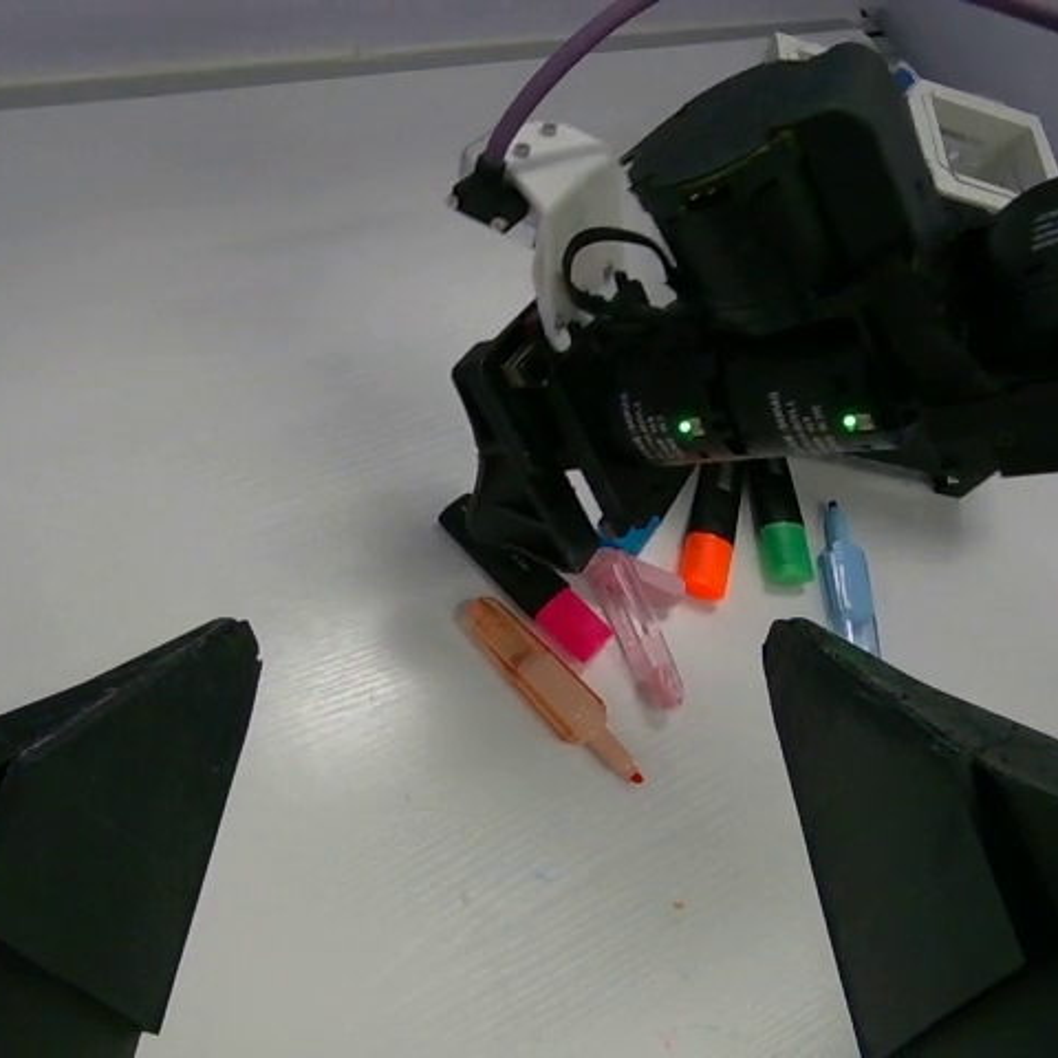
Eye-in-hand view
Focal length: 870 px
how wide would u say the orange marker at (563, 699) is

Somewhere near 2.5 centimetres.

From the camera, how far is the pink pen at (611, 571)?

I'd estimate 44.4 centimetres.

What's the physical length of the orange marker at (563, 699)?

Best guess, 12.1 centimetres.

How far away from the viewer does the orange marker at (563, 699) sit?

Around 41.2 centimetres.

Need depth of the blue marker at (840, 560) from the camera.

Depth: 49.9 centimetres.

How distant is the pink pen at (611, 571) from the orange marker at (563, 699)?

I get 7.3 centimetres.

